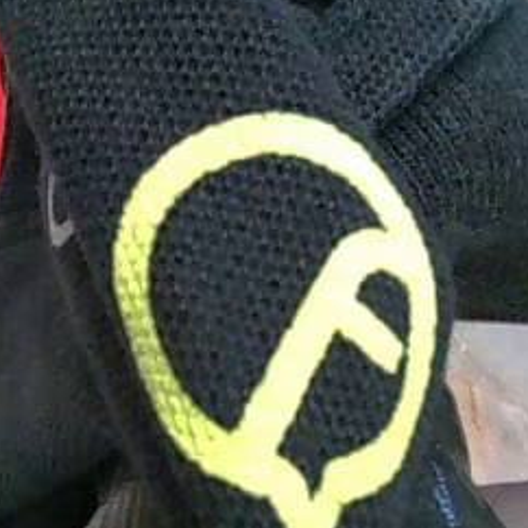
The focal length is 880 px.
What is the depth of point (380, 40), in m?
0.075
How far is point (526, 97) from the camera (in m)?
0.081
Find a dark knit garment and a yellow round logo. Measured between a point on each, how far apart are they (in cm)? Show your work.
Dark knit garment: at (306, 136), depth ≈ 6.0 cm
Yellow round logo: at (243, 454), depth ≈ 5.7 cm
Offset in the image plane ≈ 2.2 cm
Depth offset = 6.0 − 5.7 = 0.3 cm
Straight-line distance = √(offset in the image plane² + depth offset²) = √(2.2² + 0.3²) = 2.2 cm
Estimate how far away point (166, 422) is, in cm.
5.7
